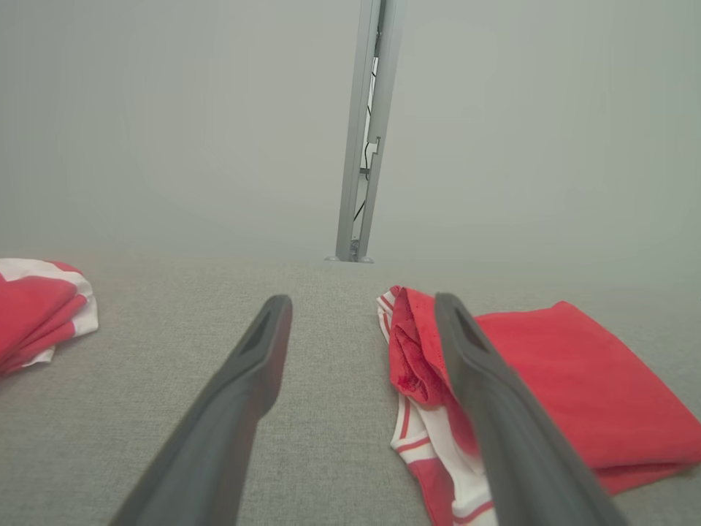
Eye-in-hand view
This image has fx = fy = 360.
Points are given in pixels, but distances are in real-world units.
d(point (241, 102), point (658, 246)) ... 99.3 centimeters
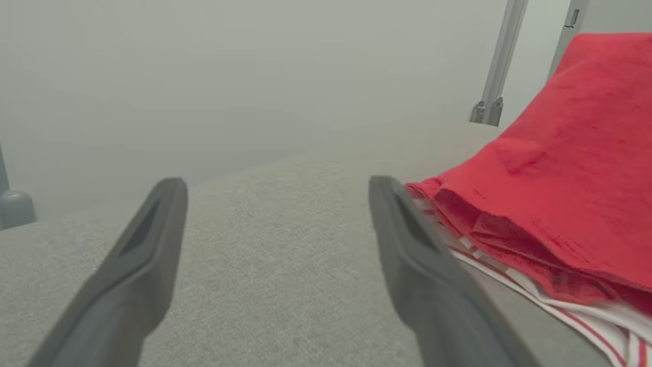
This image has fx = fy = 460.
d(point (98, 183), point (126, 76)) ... 15.7 centimeters
